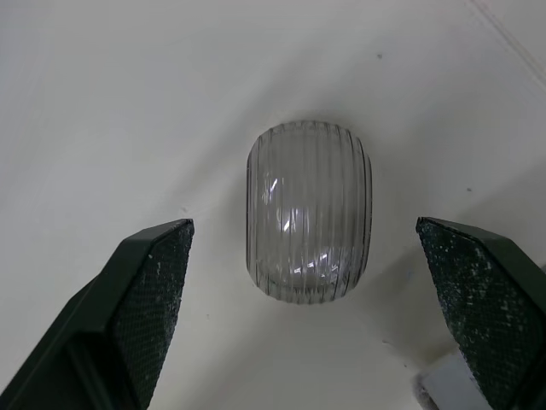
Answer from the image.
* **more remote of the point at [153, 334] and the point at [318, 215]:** The point at [318, 215].
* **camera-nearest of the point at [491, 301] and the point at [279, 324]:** The point at [491, 301].
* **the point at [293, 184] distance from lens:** 0.097 m.
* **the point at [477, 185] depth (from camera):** 0.118 m.
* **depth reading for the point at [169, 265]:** 0.086 m.
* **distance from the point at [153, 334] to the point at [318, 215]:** 0.054 m.
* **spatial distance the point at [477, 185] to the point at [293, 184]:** 0.070 m.
